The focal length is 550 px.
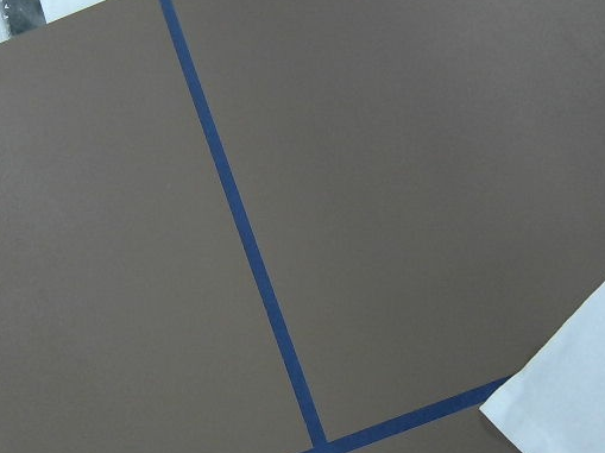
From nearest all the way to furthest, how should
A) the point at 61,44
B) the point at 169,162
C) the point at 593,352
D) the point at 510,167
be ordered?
1. the point at 593,352
2. the point at 510,167
3. the point at 169,162
4. the point at 61,44

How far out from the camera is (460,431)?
0.36 meters

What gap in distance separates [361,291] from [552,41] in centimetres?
23.7

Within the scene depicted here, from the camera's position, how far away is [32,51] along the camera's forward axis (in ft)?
1.53

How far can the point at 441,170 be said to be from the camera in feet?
1.32

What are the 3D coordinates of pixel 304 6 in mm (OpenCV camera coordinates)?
(2, -175, 451)

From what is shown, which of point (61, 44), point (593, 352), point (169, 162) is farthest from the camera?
point (61, 44)

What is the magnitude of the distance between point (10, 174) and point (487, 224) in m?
0.37

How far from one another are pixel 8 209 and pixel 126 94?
129 mm

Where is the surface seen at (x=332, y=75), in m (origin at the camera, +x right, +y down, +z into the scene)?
(0.023, -0.116, 0.433)

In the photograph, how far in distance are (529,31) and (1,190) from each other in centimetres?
42.6

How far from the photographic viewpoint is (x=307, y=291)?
39.0cm

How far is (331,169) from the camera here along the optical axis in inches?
16.25

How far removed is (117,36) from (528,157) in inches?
13.31

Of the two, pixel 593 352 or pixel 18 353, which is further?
pixel 18 353

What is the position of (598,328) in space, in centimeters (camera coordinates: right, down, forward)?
(19.6, 6.8, 36.4)

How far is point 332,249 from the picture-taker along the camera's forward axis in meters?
0.40

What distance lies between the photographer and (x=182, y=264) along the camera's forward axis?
1.328ft

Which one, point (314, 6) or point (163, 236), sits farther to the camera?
point (314, 6)

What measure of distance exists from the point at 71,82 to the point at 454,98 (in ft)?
1.00

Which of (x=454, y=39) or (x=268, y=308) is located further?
(x=454, y=39)

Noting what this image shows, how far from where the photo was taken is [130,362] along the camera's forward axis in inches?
15.34

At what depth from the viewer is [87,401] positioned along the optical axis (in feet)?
1.26
